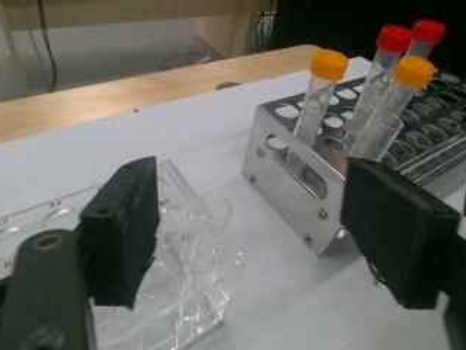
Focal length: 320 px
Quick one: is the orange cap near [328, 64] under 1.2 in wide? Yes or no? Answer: yes
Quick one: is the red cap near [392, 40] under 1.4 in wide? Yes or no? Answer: yes
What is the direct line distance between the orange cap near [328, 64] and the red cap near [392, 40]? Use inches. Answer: 2.6 in
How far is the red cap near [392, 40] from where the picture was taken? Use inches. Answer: 8.4 in
